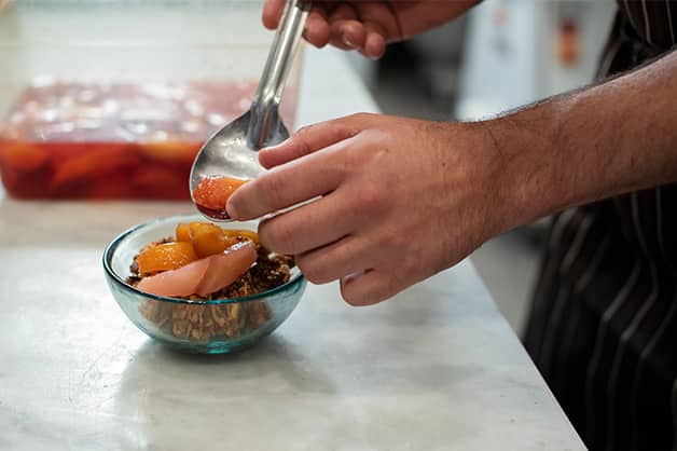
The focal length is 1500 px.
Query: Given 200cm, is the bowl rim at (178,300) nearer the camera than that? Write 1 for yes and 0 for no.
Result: 1
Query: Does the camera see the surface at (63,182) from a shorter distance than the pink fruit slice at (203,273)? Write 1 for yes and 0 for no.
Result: 0
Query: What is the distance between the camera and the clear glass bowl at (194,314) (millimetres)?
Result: ~905mm
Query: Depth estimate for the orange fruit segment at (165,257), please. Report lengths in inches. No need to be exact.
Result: ~36in
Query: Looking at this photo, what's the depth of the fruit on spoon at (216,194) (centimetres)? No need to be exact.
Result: ~91cm
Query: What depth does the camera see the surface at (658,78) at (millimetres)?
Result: ~903mm
